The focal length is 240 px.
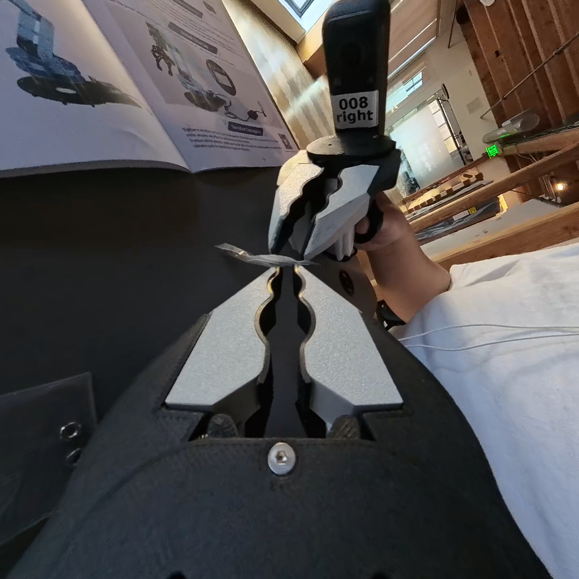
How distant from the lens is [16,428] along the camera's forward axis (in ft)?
0.26

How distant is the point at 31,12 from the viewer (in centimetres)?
11.1

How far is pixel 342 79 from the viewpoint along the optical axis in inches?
7.53

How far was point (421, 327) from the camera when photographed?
0.26m

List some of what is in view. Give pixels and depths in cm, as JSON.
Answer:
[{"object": "bag", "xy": [269, 258], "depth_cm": 14.6}, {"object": "open booklet", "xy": [94, 94], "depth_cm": 12.1}]

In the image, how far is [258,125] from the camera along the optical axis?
0.889 feet

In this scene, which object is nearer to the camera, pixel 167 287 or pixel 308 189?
pixel 167 287

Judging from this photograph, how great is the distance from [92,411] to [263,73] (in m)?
4.21

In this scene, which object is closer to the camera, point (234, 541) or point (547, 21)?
point (234, 541)

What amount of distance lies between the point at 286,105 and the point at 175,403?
4215 millimetres

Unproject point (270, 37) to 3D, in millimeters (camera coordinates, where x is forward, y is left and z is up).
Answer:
(3862, 309, 4005)

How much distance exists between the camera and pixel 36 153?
0.318 ft

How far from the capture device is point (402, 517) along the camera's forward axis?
0.139ft

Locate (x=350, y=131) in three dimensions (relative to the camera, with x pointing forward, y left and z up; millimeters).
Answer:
(228, -58, 149)

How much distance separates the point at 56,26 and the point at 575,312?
1.188 feet

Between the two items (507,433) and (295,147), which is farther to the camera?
(295,147)

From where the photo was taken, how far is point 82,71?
12.0 cm
